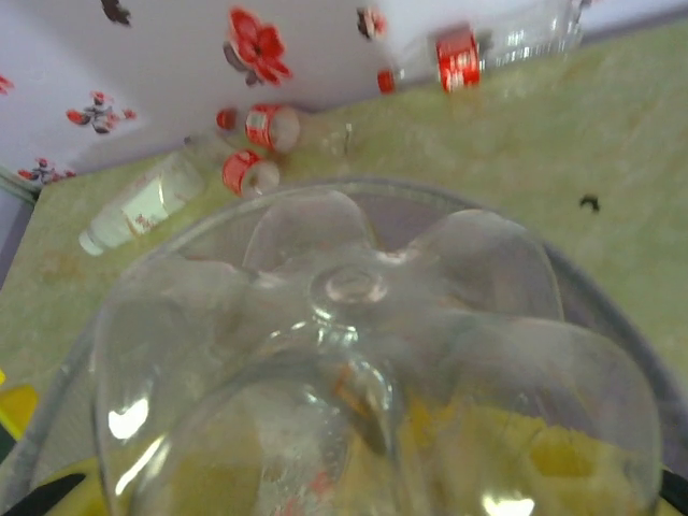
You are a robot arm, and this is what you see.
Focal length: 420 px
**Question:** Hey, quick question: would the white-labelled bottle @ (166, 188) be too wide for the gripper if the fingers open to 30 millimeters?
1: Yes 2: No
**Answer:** 1

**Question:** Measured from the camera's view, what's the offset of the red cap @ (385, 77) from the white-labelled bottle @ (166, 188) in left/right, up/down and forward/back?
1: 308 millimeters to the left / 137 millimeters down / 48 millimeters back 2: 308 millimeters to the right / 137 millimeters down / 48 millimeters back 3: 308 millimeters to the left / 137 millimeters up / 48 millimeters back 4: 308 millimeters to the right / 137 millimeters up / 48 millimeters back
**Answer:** 4

